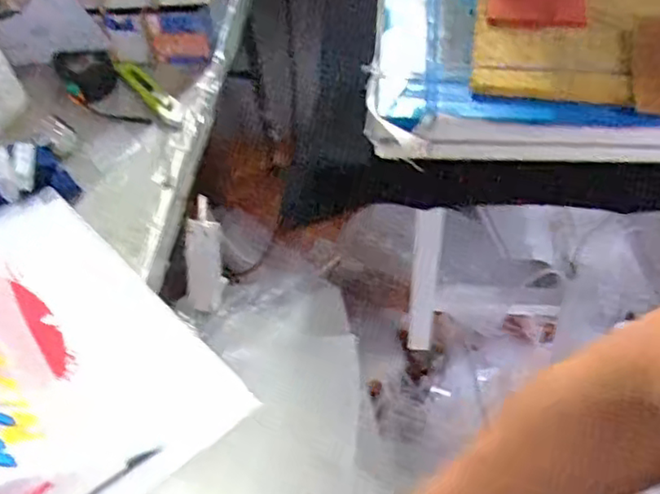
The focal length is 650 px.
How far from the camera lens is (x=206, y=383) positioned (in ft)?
2.130

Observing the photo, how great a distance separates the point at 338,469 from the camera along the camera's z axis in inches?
29.86

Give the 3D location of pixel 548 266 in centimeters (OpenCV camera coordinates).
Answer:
(39.5, 3.5, 116.8)

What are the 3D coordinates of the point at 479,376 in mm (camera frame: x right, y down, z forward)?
(336, 291, 1454)

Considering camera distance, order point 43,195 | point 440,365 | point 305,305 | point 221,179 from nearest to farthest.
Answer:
point 43,195 → point 305,305 → point 440,365 → point 221,179

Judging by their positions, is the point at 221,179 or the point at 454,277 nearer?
the point at 454,277

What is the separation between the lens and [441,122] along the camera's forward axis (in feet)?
1.858

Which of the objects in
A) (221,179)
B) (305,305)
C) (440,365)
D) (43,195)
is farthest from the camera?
(221,179)

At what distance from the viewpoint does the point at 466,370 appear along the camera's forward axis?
1.457 m

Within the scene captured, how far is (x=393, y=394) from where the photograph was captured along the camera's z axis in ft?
4.665

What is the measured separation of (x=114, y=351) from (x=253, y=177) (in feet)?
4.031

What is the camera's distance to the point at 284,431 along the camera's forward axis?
770 mm

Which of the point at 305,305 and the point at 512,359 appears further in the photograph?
the point at 512,359

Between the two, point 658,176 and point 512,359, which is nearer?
point 658,176

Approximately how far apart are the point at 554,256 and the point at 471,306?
0.252m

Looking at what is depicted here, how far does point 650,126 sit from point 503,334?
0.962 meters

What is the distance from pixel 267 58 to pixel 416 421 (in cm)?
89.1

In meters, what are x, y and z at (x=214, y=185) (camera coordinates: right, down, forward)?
(-0.328, -0.174, 1.847)

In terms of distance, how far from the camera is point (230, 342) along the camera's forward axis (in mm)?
915

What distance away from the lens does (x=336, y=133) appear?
4.379 ft

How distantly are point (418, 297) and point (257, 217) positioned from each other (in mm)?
665

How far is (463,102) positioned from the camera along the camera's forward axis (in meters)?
0.577

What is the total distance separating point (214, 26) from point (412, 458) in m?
0.933
